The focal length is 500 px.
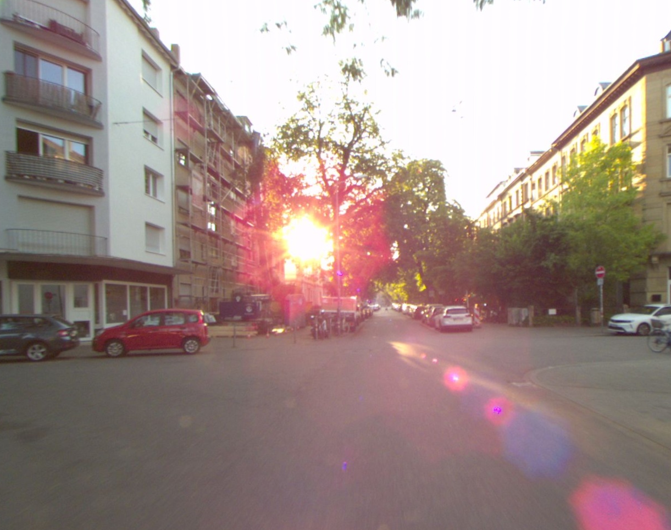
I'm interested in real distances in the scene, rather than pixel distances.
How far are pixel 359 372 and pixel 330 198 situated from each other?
71.3ft

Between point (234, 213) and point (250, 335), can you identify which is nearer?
point (250, 335)

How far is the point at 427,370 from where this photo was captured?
39.4 feet

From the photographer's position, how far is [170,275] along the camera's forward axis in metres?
27.4

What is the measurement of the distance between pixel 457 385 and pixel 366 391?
1.93m

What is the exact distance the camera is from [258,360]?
1510 centimetres

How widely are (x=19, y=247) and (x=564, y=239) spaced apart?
80.3ft

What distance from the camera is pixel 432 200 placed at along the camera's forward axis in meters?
53.1

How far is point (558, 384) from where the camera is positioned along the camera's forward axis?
9837 millimetres

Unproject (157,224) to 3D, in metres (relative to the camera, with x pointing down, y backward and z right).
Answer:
(-1.91, -26.44, -8.79)

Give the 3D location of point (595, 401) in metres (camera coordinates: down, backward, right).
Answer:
(2.34, -8.04, 4.49)

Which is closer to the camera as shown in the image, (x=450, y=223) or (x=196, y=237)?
(x=196, y=237)

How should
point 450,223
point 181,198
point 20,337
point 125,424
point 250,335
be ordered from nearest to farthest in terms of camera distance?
point 125,424 < point 20,337 < point 250,335 < point 181,198 < point 450,223

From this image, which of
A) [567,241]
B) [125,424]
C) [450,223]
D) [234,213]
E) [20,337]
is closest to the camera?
[125,424]

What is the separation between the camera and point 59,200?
20.5 meters

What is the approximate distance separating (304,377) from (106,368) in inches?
253

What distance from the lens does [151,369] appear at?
1390cm

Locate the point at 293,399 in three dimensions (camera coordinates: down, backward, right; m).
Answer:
(2.44, -8.94, -0.73)

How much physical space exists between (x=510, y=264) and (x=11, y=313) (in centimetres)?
2366

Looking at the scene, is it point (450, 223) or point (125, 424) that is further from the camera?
point (450, 223)

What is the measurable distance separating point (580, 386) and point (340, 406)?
5.08 metres

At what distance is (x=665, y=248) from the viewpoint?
88.6 ft

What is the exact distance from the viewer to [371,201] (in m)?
36.6
